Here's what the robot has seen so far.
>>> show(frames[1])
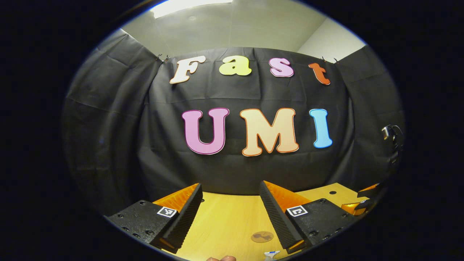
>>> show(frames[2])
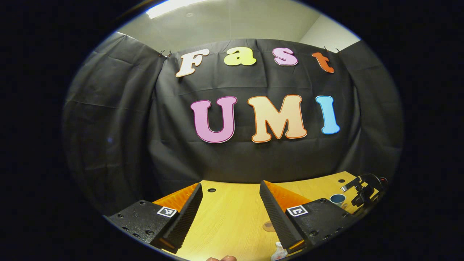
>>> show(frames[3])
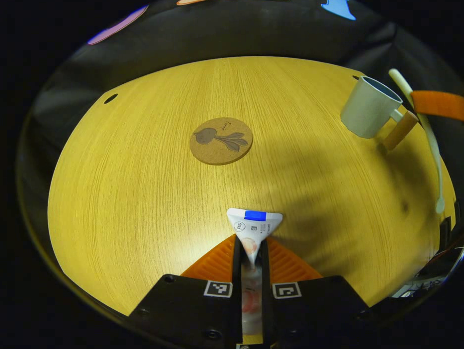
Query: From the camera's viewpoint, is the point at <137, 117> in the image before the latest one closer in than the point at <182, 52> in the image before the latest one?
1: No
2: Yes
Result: 2: Yes
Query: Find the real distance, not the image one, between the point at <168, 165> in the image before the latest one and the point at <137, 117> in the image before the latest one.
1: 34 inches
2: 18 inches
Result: 2: 18 inches
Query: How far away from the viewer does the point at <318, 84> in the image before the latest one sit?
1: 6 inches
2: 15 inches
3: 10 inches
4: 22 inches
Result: 4: 22 inches
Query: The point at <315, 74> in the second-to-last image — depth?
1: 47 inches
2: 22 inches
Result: 2: 22 inches
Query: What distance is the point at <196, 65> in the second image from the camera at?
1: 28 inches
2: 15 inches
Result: 1: 28 inches
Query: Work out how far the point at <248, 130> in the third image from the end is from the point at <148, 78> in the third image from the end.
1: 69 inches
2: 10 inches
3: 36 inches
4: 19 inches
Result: 3: 36 inches
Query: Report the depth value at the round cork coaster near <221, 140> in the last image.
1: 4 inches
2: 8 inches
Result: 2: 8 inches
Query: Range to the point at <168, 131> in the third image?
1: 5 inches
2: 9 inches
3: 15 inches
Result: 2: 9 inches
